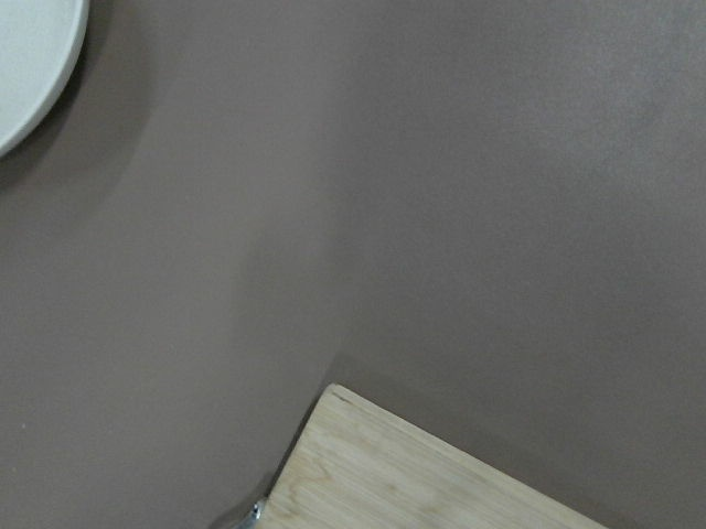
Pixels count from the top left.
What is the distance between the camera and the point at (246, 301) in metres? 0.252 m
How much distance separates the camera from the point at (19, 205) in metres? 0.270 m
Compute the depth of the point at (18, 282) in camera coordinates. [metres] 0.267 m
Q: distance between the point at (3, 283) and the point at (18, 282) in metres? 0.008 m
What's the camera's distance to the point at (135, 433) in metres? 0.254 m
